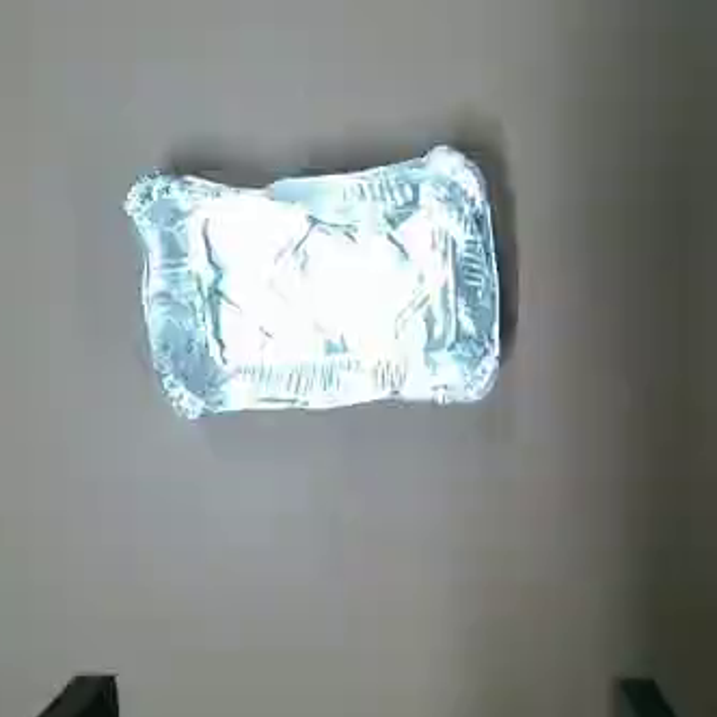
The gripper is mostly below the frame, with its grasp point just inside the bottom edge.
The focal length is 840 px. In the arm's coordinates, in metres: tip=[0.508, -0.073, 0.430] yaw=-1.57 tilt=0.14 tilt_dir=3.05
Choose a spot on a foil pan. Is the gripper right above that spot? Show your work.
Foil pan: at (329, 290)
Spot straight below the gripper: (422, 331)
Error right in the image ~ -0.062 m
Error up in the image ~ 0.027 m
Image right, in the arm's axes = (cos(yaw), sin(yaw)) = (cos(-1.57), sin(-1.57)) = (0.001, -1.000)
Image up, in the arm's axes = (-sin(yaw), cos(yaw)) = (1.000, 0.001)
Move = error right * image right + error up * image up = -0.062 * (0.001, -1.000) + 0.027 * (1.000, 0.001) = (0.027, 0.062) m
New position = tip + move = (0.508, -0.073) + (0.027, 0.062) = (0.535, -0.011) m
Distance to move = sqrt(0.027**2 + 0.062**2) = 0.068 m
Lined up (within 0.02 m)? 0.068 >= 0.02, so no
